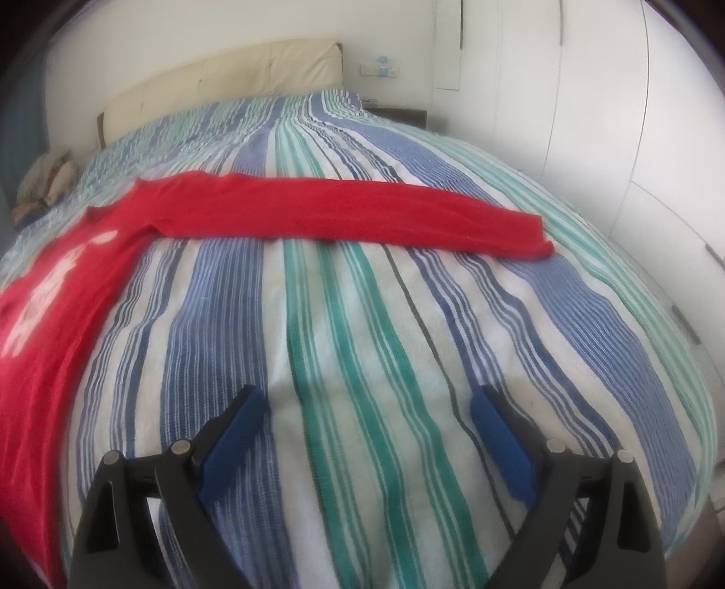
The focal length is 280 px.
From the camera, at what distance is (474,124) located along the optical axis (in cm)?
111.3

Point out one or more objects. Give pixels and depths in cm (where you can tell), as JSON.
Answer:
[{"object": "sweater", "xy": [54, 290]}, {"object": "cream headboard", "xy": [217, 76]}, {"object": "bedspread", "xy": [362, 362], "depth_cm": 11.2}]

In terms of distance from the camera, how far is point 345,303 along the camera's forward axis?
137mm

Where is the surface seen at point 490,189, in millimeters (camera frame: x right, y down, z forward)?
(119, -119, 229)

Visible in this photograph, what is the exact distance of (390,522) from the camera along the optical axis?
69 mm

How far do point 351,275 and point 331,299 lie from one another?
0.021 metres

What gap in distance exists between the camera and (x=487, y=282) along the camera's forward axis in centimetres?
14.8

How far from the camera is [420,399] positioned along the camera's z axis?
0.327 ft

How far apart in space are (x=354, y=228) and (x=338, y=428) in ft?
0.432

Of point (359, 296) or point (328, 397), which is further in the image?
point (359, 296)

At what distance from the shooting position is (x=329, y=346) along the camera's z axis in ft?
0.390

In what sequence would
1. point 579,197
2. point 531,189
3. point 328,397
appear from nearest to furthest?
point 328,397, point 531,189, point 579,197

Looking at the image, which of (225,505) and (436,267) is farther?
(436,267)

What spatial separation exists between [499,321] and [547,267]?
0.071 meters

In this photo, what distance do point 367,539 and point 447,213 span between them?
0.198 m

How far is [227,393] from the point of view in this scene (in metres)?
0.101

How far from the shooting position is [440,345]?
118 mm

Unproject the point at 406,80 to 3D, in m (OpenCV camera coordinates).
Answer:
(0.262, -1.494, 1.310)
